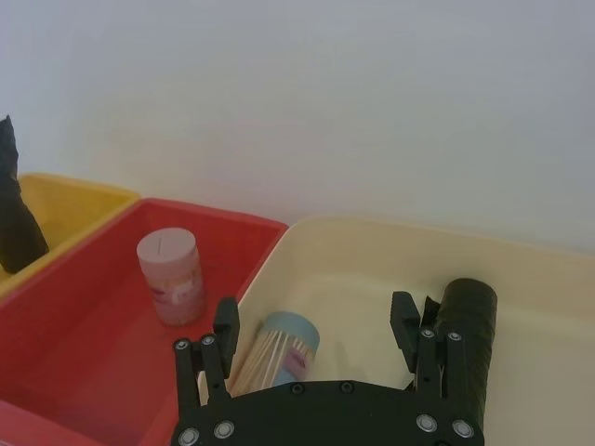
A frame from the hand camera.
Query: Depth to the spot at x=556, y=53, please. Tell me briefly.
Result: Close to 0.274 m.
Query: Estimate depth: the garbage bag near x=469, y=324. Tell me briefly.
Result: Roughly 0.281 m.
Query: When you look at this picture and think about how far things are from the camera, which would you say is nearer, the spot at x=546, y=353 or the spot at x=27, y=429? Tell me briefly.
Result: That's the spot at x=27, y=429.
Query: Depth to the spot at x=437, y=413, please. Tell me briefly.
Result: 0.105 m, roughly.
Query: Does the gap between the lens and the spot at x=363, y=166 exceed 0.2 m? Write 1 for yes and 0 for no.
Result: 1
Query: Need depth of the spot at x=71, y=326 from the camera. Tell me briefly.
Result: Approximately 0.332 m.
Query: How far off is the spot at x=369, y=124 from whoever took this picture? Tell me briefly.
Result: That's 0.358 m.
